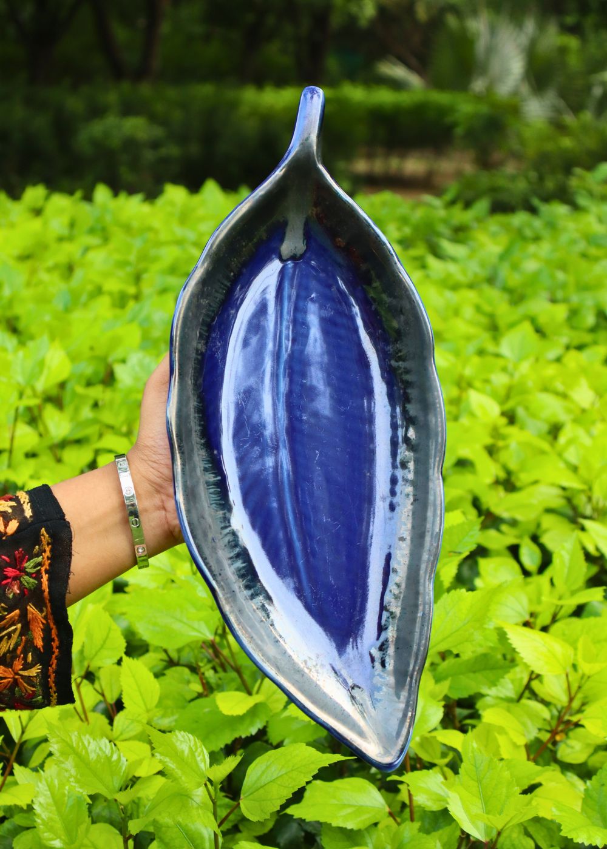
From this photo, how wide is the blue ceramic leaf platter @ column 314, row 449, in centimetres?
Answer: 13.4 cm
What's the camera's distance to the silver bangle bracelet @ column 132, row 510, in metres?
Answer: 0.709 m
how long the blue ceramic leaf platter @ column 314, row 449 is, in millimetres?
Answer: 333 mm
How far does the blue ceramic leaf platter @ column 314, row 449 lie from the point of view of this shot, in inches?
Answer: 25.7 in
